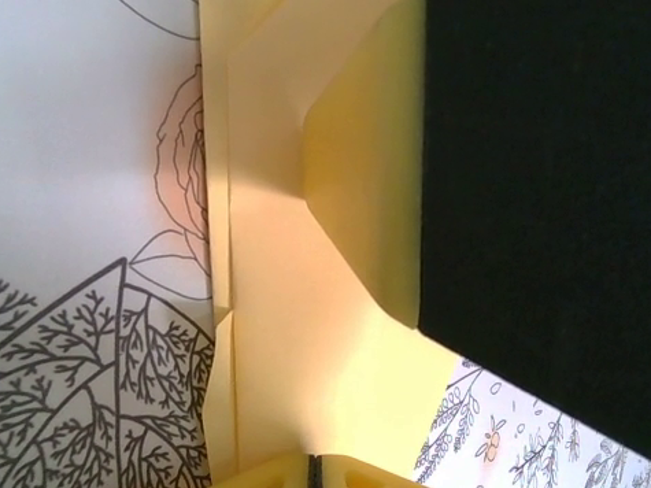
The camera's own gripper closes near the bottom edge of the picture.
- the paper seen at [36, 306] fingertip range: 5.4 cm
